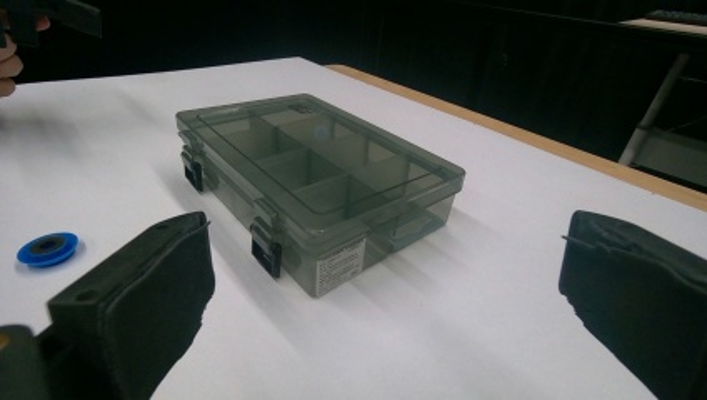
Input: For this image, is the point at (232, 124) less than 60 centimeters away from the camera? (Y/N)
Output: Y
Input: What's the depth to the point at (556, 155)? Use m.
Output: 0.404 meters
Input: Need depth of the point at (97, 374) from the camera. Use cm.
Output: 5.6 centimeters
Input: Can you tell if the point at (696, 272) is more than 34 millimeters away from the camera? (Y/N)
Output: Y
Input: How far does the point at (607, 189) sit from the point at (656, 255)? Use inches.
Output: 13.5 inches
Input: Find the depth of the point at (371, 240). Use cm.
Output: 21.6 centimeters
